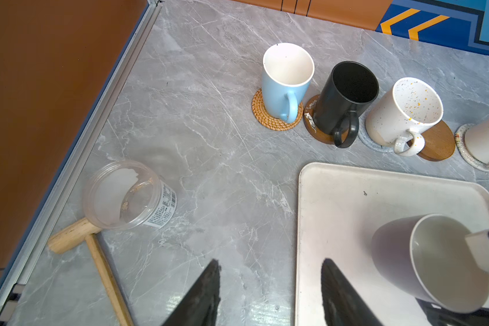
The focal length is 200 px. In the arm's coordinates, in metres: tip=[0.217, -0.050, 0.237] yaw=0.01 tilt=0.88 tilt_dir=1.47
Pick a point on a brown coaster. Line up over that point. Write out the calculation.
Brown coaster: at (271, 122)
Where the gripper would land: (250, 256)
Offset right in the image: about 0.034 m
Offset up in the image: about 0.225 m
Image right, in the arm's axes = (cos(yaw), sin(yaw)) = (cos(0.01), sin(0.01)) = (1.000, 0.010)
Image up, in the arm's axes = (-sin(yaw), cos(yaw)) = (-0.010, 1.000)
Move = offset right * image right + offset up * image up = 0.034 * (1.000, 0.010) + 0.225 * (-0.010, 1.000) = (0.032, 0.225) m
New position = tip + move = (0.217, -0.050) + (0.032, 0.225) = (0.249, 0.175) m
Length of the move = sqrt(0.032^2 + 0.225^2) = 0.227 m
Lined up before the move (within 0.02 m)? 0.227 >= 0.02, so no
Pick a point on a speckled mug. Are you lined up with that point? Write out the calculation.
Speckled mug: at (402, 120)
Where the gripper would land: (250, 256)
Offset right in the image: about 0.235 m
Offset up in the image: about 0.186 m
Image right, in the arm's axes = (cos(yaw), sin(yaw)) = (cos(0.01), sin(0.01)) = (1.000, 0.010)
Image up, in the arm's axes = (-sin(yaw), cos(yaw)) = (-0.010, 1.000)
Move = offset right * image right + offset up * image up = 0.235 * (1.000, 0.010) + 0.186 * (-0.010, 1.000) = (0.233, 0.188) m
New position = tip + move = (0.217, -0.050) + (0.233, 0.188) = (0.450, 0.138) m
Length of the move = sqrt(0.233^2 + 0.188^2) = 0.299 m
Lined up (within 0.02 m)? 0.299 >= 0.02, so no
